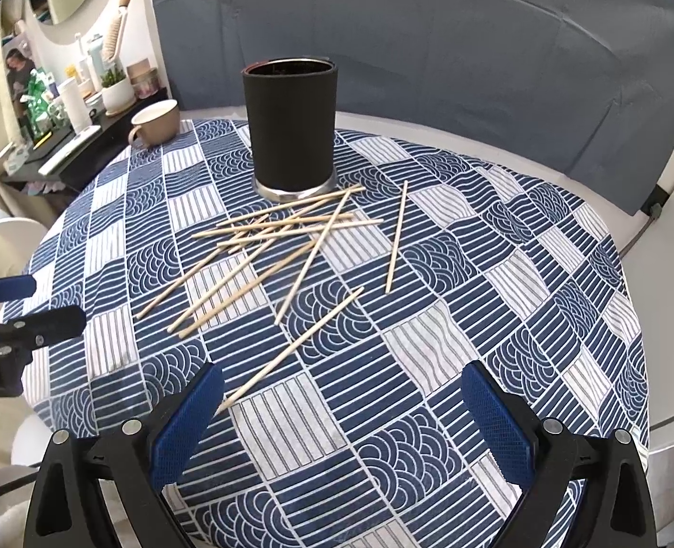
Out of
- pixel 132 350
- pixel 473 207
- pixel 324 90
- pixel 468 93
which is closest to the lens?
pixel 132 350

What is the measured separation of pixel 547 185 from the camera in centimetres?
40.6

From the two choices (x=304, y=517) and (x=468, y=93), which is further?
(x=468, y=93)

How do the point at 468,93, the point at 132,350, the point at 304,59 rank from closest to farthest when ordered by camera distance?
1. the point at 132,350
2. the point at 304,59
3. the point at 468,93

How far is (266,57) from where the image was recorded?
447 millimetres

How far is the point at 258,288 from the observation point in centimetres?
28.6

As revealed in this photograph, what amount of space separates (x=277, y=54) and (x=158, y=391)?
1.882ft

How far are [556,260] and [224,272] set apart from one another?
16.87 inches

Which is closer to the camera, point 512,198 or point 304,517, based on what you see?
point 304,517

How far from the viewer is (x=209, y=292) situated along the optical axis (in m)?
0.276

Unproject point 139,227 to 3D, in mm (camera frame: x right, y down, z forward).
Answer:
(-270, -65, 334)

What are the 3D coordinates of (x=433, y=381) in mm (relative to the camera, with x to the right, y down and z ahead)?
(85, 94, 237)

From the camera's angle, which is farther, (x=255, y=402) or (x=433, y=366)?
(x=433, y=366)

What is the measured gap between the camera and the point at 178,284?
282 mm

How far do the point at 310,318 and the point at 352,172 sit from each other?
0.777 ft

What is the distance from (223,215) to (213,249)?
0.056 metres

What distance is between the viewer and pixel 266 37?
41.1cm

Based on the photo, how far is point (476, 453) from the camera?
19.7 cm

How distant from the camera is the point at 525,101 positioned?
38.0 centimetres

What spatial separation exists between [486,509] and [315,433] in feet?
0.553

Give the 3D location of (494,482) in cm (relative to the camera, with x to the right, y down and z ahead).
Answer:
(13.7, 18.0, 17.9)

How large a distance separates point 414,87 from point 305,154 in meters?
0.291

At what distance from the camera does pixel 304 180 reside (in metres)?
0.348
